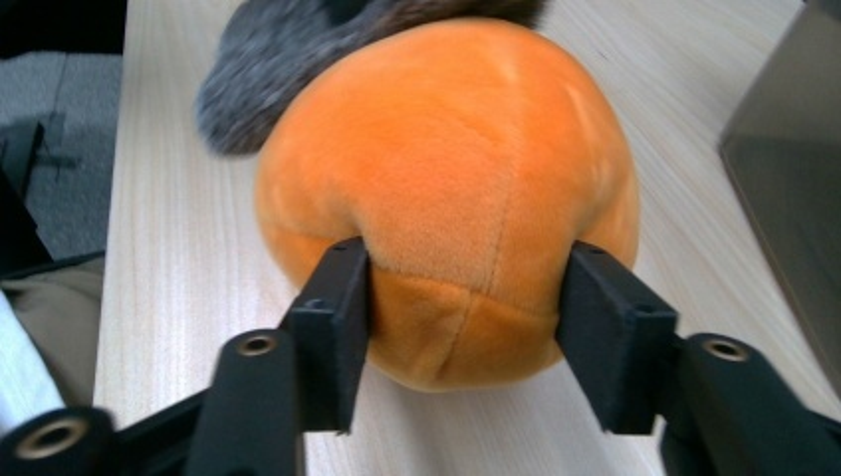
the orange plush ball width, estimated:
3.0 inches
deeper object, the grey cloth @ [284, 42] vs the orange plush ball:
The grey cloth
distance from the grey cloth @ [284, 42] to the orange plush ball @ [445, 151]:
3.6 inches
